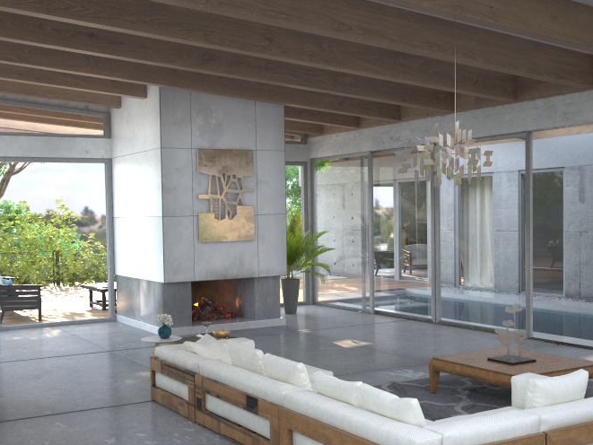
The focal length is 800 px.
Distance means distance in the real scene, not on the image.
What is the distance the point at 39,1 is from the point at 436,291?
7.35 m

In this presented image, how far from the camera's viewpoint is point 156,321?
37.8ft

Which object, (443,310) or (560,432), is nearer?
(560,432)

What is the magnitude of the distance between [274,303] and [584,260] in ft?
20.5

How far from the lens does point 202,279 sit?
11498 millimetres

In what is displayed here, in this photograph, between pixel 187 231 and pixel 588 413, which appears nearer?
pixel 588 413

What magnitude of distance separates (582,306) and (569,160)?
2879 millimetres

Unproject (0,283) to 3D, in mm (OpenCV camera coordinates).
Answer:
(-4572, 933, 12024)

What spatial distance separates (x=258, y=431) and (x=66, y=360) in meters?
4.56

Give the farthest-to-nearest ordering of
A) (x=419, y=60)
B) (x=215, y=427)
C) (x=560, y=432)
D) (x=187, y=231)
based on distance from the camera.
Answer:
(x=187, y=231), (x=419, y=60), (x=215, y=427), (x=560, y=432)

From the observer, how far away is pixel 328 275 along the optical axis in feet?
47.8

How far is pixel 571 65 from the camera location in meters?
9.45

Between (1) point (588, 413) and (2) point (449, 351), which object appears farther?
(2) point (449, 351)

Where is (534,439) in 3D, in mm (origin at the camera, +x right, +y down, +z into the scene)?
(1366, 1248, 4624)

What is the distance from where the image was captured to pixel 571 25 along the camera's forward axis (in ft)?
25.2

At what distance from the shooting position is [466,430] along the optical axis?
4.42 meters

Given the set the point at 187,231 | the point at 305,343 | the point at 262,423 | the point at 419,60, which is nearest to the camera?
the point at 262,423

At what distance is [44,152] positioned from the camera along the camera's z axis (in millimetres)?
12333

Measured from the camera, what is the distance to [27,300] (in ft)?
40.2

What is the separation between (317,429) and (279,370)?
0.84m

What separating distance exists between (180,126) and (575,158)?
25.6ft

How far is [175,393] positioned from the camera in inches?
271

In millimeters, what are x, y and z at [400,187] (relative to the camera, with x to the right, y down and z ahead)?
(1666, -565, 12943)
